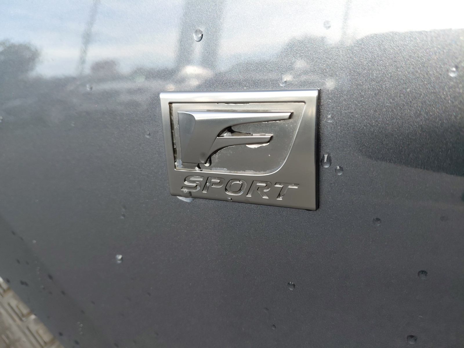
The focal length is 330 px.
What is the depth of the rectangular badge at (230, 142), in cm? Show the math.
Edges: (165, 149), (316, 149)
Physical size ≈ 6.3 cm
Size in pixels = 316 - 165 = 151 px
Depth = focal length * physical size / size in pixels = 330 * 6.3 / 151 = 13.8 cm
